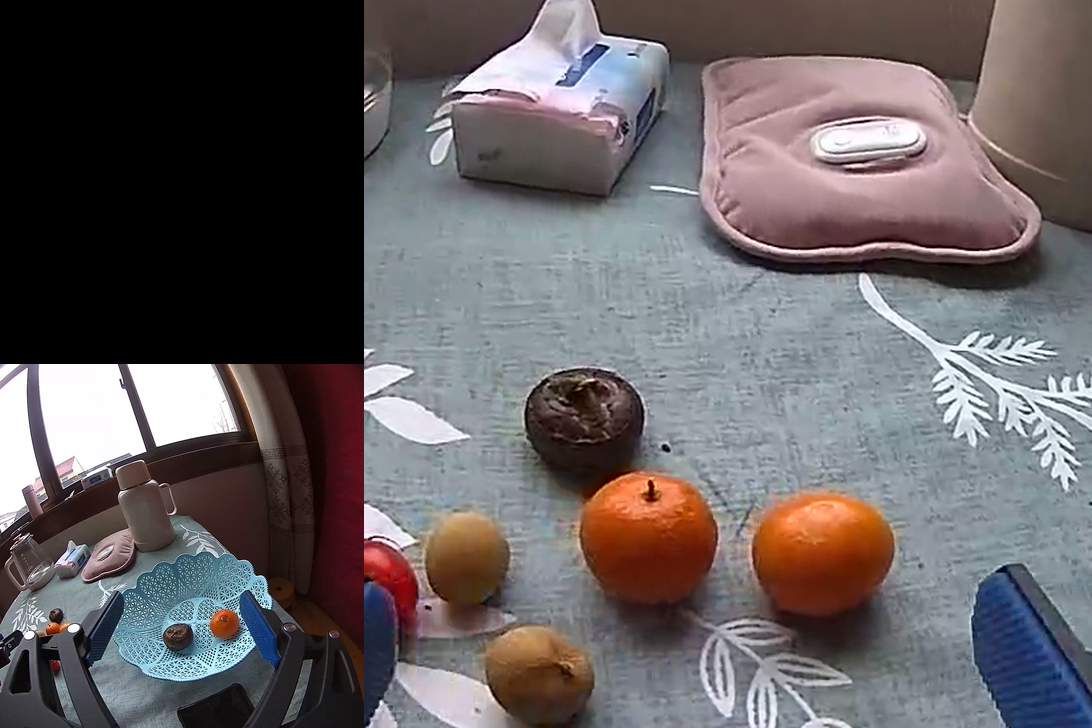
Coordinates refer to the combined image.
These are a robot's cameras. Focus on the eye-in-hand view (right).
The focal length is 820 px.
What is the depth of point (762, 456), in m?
0.29
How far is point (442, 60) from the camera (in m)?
0.61
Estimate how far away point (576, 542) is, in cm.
25.7
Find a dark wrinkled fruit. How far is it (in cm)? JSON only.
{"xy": [584, 416], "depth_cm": 27.4}
